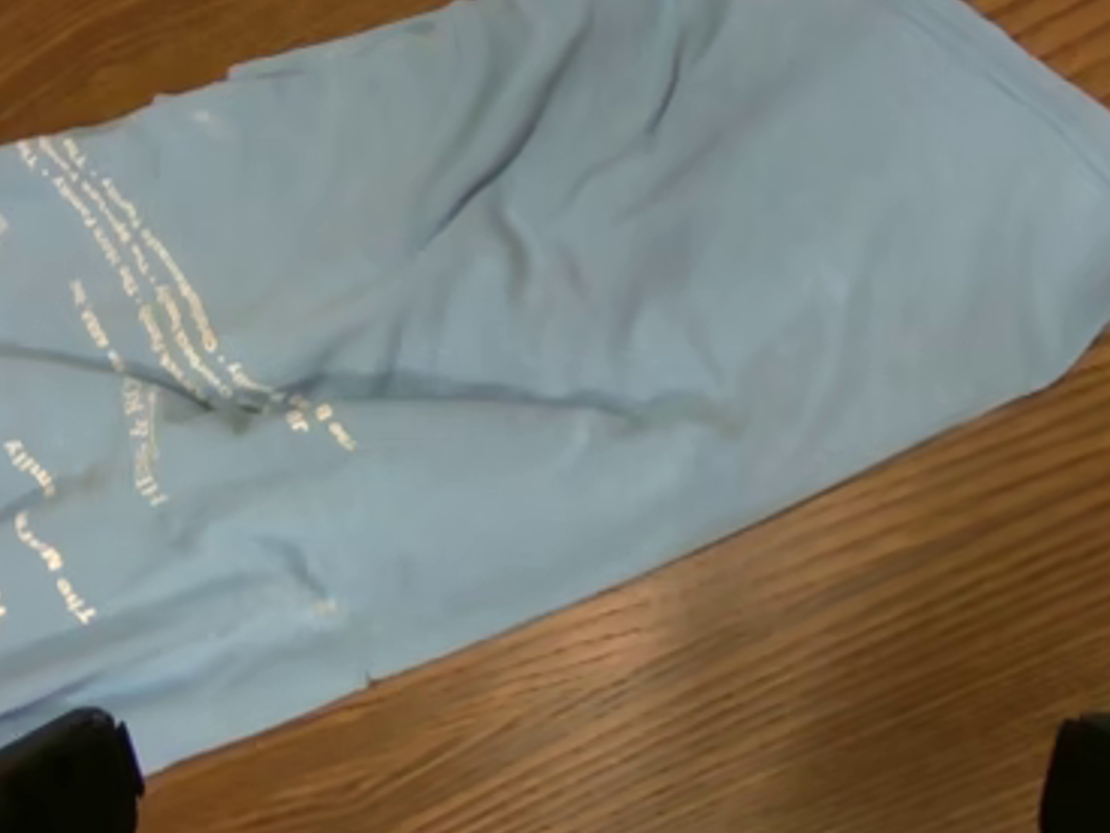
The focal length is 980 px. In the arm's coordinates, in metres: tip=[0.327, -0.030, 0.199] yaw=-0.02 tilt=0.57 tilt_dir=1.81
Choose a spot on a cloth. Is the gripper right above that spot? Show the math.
Cloth: at (158, 411)
Going straight down, the gripper lands at: (704, 603)
Error right in the image ≈ -0.189 m
Error up in the image ≈ 0.062 m
Image right, in the arm's axes = (cos(yaw), sin(yaw)) = (cos(-0.02), sin(-0.02)) = (1.000, -0.020)
Image up, in the arm's axes = (-sin(yaw), cos(yaw)) = (0.020, 1.000)
Move = error right × image right + error up × image up = -0.189 × (1.000, -0.020) + 0.062 × (0.020, 1.000) = (-0.188, 0.066) m
Target = tip + move = (0.327, -0.030) + (-0.188, 0.066) = (0.139, 0.036) m
Length of the move = √((-0.188)² + 0.066²) = 0.199 m
Lined up (within 0.02 m)? 0.199 ≥ 0.02, so no
